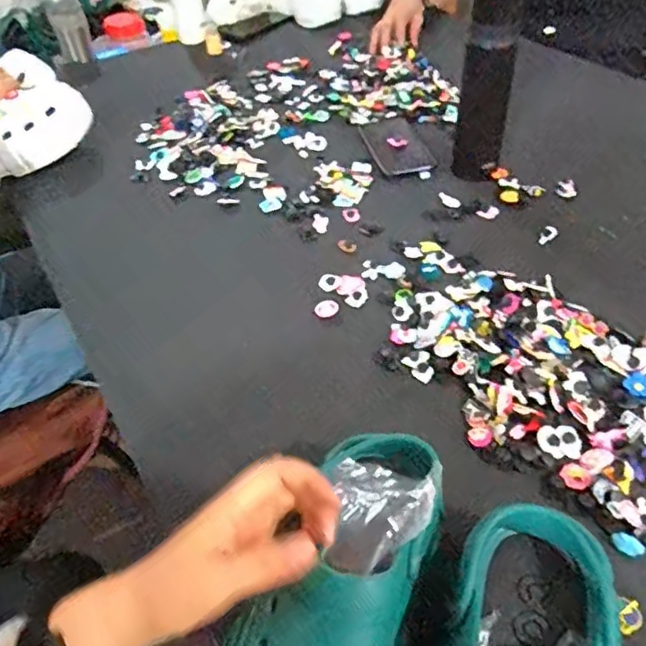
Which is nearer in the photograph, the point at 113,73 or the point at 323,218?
the point at 323,218

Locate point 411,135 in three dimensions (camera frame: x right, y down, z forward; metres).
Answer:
(0.138, -0.291, 0.904)

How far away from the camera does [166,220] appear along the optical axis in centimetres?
84.8

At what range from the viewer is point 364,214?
771 mm

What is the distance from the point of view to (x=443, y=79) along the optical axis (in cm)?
102.4

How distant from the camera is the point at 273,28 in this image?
128.9 cm

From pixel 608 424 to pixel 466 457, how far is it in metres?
0.131

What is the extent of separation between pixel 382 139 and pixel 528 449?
566 millimetres

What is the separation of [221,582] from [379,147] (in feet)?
2.320

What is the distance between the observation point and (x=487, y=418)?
524 mm

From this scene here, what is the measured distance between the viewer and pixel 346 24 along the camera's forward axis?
1323 millimetres

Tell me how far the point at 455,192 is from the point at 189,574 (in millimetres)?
623

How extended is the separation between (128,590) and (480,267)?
501 mm

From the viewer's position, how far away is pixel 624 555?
1.416ft

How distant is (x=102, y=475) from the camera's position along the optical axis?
1.003 metres

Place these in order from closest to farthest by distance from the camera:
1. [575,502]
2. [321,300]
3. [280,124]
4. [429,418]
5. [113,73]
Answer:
[575,502] → [429,418] → [321,300] → [280,124] → [113,73]

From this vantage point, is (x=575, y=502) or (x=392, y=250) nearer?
(x=575, y=502)

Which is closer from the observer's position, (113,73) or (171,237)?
(171,237)

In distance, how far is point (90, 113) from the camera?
93.1 centimetres

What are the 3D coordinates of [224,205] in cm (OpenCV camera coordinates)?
(-13.8, -16.4, 81.4)

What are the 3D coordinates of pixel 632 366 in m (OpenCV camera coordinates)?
(0.295, 0.042, 0.551)

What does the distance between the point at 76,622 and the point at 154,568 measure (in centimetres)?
5.5

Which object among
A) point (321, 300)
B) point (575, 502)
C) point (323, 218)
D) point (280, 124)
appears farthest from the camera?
point (280, 124)
